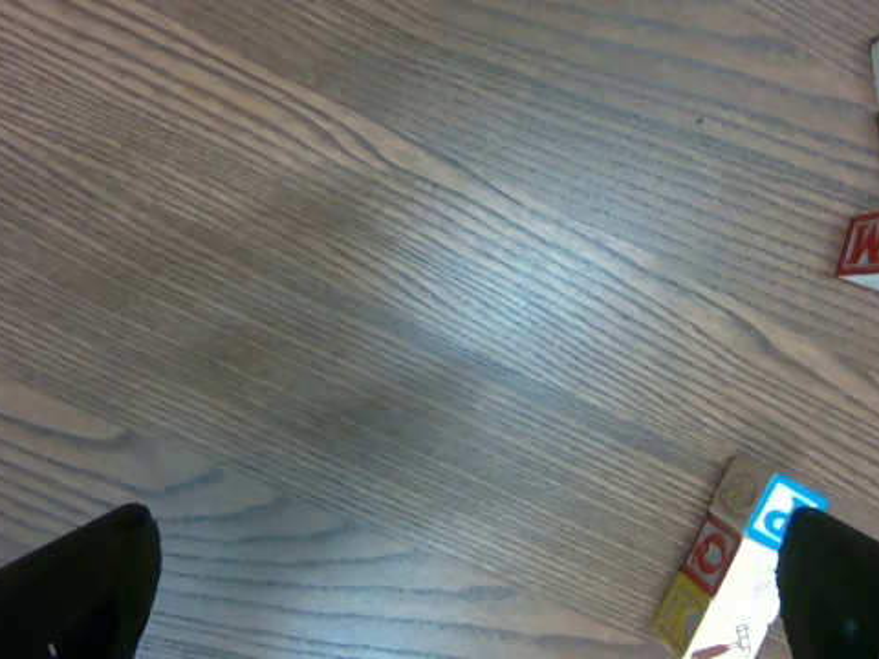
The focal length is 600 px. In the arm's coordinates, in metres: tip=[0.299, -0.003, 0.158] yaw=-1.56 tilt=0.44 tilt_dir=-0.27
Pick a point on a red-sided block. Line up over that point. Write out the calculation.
Red-sided block: at (716, 546)
Where the gripper would land: (406, 395)
Offset right in the image ≈ 0.137 m
Offset up in the image ≈ -0.066 m
Image right, in the arm's axes = (cos(yaw), sin(yaw)) = (cos(-1.56), sin(-1.56)) = (0.011, -1.000)
Image up, in the arm's axes = (-sin(yaw), cos(yaw)) = (1.000, 0.011)
Move = offset right · image right + offset up · image up = 0.137 · (0.011, -1.000) + (-0.066) · (1.000, 0.011) = (-0.064, -0.138) m
New position = tip + move = (0.299, -0.003) + (-0.064, -0.138) = (0.235, -0.141) m
Length of the move = √((-0.064)² + (-0.138)²) = 0.152 m
Lined up before the move (within 0.02 m)? 0.152 ≥ 0.02, so no
